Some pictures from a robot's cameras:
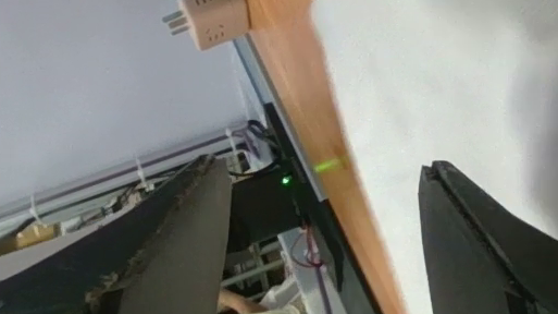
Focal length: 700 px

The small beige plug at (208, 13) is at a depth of 66.5 cm.
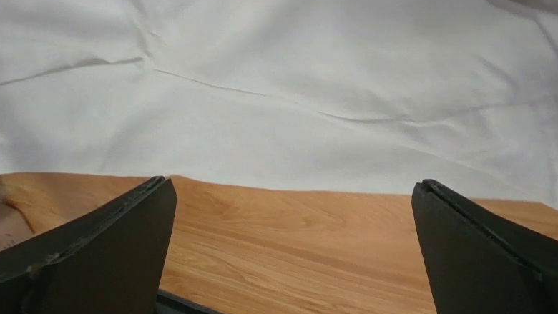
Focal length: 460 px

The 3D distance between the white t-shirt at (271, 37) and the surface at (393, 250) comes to 14.3 cm.
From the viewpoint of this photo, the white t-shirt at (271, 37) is 22.5 cm away.
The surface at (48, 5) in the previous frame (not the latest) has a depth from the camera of 81.6 cm.
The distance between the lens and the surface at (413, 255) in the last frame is 26.6 cm.
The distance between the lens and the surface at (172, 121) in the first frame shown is 101.3 cm.
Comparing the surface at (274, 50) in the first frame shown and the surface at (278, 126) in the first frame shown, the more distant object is the surface at (278, 126) in the first frame shown.
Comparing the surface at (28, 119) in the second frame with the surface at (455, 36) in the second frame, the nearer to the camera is the surface at (455, 36) in the second frame.
